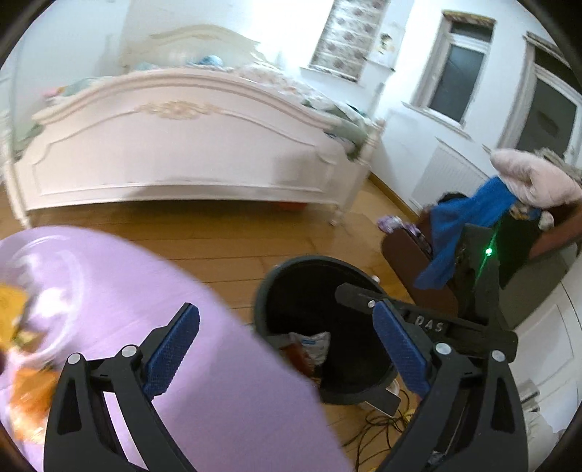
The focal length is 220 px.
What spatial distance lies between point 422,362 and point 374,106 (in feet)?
9.185

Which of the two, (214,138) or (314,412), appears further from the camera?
(214,138)

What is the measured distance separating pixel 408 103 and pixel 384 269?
1.778m

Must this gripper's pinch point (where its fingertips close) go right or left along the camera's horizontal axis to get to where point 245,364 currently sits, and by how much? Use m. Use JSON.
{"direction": "left", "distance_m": 0.031}

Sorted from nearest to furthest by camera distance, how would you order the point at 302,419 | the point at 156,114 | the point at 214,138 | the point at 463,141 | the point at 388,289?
the point at 302,419 → the point at 156,114 → the point at 214,138 → the point at 388,289 → the point at 463,141

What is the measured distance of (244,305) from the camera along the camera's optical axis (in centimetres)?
82.2

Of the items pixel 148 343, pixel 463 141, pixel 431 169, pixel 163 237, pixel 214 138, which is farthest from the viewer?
pixel 431 169

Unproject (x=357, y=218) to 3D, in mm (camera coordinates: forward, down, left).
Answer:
(1577, -177, -523)

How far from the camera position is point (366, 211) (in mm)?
1720

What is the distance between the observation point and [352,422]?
0.555 metres

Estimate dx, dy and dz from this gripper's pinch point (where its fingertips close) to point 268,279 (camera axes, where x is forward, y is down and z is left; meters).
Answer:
(0.230, 0.024, 0.027)

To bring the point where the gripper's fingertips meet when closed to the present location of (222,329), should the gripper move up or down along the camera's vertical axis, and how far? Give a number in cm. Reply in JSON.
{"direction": "down", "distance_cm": 3.5}

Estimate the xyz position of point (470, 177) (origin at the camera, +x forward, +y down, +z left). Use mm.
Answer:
(1226, -502, -1408)

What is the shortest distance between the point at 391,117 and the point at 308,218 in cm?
166.2

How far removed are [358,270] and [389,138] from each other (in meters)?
2.184

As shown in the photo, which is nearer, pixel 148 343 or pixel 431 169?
pixel 148 343

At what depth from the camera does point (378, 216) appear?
174.3 centimetres

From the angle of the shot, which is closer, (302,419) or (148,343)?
(148,343)

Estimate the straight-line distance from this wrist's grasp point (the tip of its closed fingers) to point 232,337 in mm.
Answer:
68

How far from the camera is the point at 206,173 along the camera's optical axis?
911 millimetres

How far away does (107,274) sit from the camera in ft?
0.530

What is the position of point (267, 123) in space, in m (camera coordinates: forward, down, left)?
(0.833, -0.493, 0.077)

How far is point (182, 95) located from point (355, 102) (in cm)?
227.7

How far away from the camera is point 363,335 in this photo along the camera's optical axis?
1.518ft

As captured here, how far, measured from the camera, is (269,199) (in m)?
1.132

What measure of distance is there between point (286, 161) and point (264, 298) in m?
0.818

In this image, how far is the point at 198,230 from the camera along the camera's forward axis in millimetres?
1039
